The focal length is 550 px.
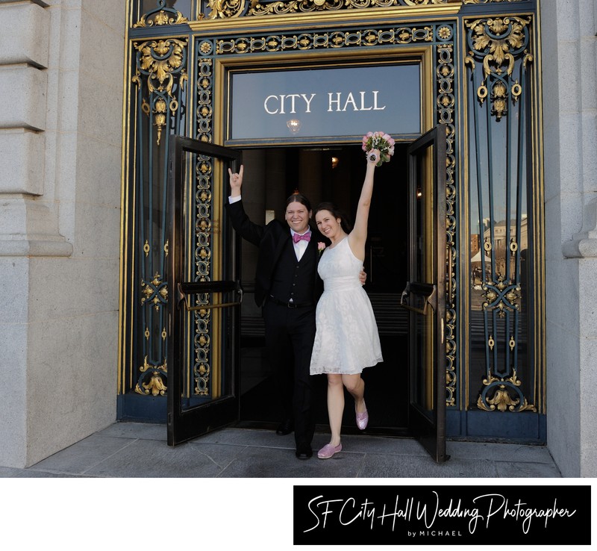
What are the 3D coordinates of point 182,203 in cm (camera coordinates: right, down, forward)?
(-103, -64, 487)

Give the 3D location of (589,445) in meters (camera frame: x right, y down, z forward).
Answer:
(2.04, 1.19, 3.83)

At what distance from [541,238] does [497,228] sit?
0.40 m

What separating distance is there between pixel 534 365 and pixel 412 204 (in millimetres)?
1887

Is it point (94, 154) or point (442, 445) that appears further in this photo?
point (94, 154)

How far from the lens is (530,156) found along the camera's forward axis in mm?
5086

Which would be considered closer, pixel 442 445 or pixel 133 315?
pixel 442 445

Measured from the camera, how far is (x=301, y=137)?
18.1 ft

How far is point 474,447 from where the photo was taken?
4.93 metres

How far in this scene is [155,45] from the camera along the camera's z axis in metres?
5.73

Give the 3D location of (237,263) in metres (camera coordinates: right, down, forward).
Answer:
(-0.63, -0.13, 5.67)

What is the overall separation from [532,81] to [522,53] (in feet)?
0.93

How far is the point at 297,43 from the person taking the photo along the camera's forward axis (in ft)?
18.0

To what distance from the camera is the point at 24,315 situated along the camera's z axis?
14.8 feet

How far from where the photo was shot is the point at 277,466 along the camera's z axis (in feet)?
14.9

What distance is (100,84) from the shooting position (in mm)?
5414

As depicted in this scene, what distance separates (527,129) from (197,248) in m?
3.39

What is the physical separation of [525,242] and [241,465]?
325cm

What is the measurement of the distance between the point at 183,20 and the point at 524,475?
17.5 ft

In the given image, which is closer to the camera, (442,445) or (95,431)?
(442,445)

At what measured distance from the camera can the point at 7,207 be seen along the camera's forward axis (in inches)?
187
